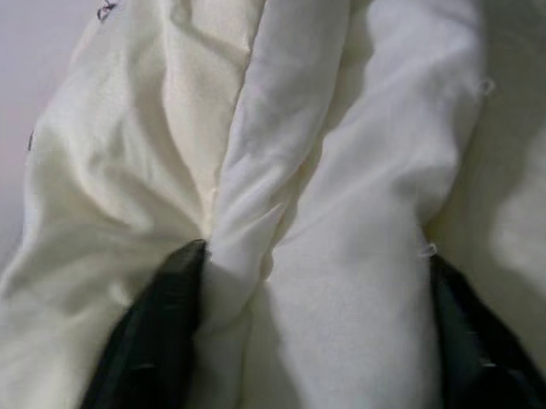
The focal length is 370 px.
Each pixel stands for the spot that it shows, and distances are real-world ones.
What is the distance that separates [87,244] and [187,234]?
0.029m

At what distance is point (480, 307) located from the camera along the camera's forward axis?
2.99 inches

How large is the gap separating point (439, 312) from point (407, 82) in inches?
2.62

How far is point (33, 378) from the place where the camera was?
87 mm

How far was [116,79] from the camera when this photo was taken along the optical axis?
11.9cm

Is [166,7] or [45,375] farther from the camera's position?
[166,7]

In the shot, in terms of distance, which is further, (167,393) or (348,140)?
(348,140)

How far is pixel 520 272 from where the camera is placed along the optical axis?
3.94 inches

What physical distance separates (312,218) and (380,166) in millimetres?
23

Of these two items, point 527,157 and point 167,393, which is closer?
point 167,393

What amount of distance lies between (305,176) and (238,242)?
2.7 cm

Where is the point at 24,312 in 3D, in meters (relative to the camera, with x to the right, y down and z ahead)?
(-0.065, 0.028, 0.095)

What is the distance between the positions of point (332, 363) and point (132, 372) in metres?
0.041

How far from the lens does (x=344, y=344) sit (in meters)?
0.080

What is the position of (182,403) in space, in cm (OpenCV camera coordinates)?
(-2.1, 4.6, 8.3)

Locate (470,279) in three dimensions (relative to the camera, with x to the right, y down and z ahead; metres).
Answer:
(0.053, 0.020, 0.098)

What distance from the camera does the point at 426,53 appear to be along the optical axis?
0.365 ft

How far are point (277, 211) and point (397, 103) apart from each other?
0.048 metres

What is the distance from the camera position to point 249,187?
10.2 cm

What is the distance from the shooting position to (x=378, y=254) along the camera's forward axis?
0.287ft

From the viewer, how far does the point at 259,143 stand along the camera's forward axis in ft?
0.337
